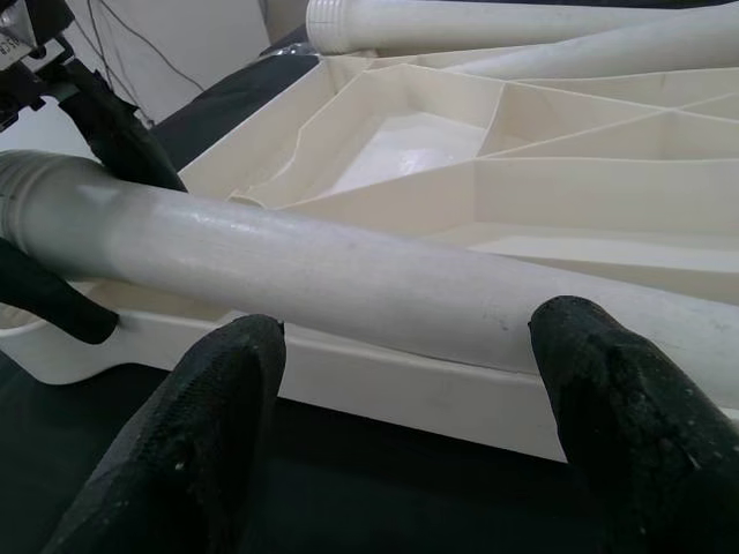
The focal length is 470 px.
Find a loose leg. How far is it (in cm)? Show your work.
Location: (345, 277)
Edge pixels: (355, 339), (379, 233)
Span in the image = sqrt((379 - 355)**2 + (339 - 233)**2) = 109 px
Real span ~ 3.1 cm
Distance = focal length * real span / span in the image = 470 * 3.1 / 109 = 13.4 cm
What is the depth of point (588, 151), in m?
0.22
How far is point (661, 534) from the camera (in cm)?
5.9
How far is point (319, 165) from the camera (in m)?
0.29
